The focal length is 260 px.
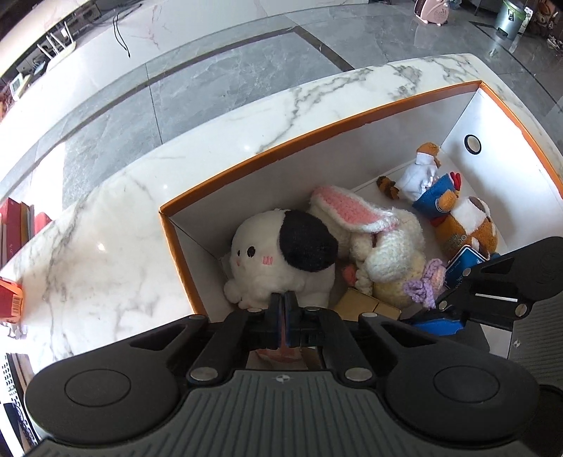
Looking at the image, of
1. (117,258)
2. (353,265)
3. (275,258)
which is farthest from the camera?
(117,258)

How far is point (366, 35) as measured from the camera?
0.940 m

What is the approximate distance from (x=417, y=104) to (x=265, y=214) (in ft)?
0.452

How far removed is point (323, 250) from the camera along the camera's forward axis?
0.475ft

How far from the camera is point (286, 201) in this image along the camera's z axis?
0.610 feet

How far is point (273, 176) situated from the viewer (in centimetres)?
15.3

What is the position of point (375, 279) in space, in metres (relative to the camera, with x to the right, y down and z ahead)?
(0.059, 0.028, 0.158)

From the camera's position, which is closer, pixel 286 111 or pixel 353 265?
pixel 353 265

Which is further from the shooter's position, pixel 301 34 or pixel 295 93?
pixel 301 34

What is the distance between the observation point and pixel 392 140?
18.8 cm

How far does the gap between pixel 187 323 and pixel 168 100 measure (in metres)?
1.030

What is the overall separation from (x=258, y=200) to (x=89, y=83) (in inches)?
55.05

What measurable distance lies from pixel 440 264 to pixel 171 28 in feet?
4.572

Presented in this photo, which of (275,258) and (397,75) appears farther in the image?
(397,75)

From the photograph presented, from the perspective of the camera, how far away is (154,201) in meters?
0.260

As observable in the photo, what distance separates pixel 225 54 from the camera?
36.59 inches

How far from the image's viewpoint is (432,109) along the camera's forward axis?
0.170m

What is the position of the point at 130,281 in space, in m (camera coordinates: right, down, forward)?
(-0.155, 0.047, 0.233)

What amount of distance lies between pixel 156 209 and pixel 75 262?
0.132 meters

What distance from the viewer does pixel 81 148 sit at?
0.835 m

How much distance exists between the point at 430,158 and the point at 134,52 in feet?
4.482

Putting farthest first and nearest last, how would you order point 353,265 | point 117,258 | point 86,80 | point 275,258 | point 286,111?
1. point 86,80
2. point 286,111
3. point 117,258
4. point 353,265
5. point 275,258

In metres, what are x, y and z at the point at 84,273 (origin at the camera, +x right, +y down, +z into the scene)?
(-0.229, 0.045, 0.239)
